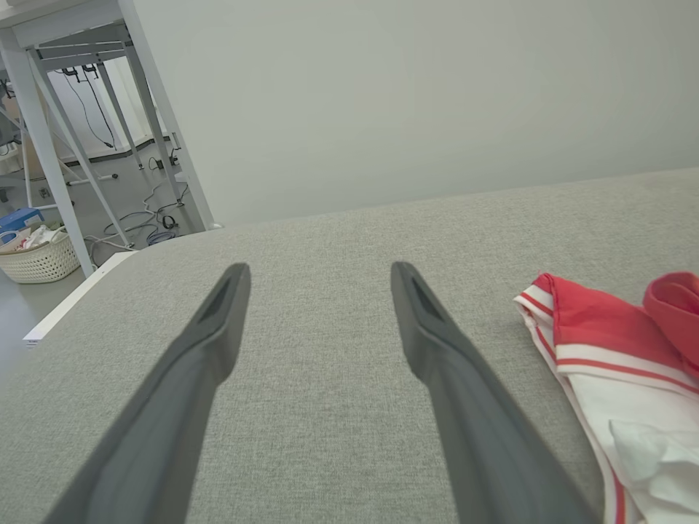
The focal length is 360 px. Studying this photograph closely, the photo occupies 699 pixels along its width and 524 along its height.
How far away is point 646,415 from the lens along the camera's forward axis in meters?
0.20

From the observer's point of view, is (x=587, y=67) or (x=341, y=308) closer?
(x=341, y=308)

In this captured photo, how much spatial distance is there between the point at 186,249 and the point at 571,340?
1.403ft

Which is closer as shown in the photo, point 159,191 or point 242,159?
point 242,159

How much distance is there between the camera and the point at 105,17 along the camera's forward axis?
70.2 cm

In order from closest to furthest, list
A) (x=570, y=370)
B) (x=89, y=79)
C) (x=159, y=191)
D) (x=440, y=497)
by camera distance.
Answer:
(x=440, y=497) < (x=570, y=370) < (x=159, y=191) < (x=89, y=79)

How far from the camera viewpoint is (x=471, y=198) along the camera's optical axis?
0.47 meters

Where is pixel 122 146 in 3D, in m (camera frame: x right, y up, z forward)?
(-1.771, 0.908, 2.550)

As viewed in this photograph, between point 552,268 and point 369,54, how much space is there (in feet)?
1.49

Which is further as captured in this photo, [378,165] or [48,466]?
[378,165]

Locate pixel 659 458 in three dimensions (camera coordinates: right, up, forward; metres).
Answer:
(0.124, -0.079, 0.152)

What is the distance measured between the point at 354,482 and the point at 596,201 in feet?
1.26

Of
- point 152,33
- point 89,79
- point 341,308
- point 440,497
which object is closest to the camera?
point 440,497

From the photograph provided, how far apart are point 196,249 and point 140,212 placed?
1.50m

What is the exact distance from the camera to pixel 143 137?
2704 mm

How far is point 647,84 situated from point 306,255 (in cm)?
60.8

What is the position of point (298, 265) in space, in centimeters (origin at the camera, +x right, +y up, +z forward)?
(-5.3, -0.3, 37.3)

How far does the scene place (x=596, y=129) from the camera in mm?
622

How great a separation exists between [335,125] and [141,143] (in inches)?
108.54

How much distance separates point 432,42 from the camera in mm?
560

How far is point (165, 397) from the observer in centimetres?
6.2

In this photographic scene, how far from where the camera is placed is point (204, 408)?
0.07m

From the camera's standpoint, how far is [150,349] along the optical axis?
299mm
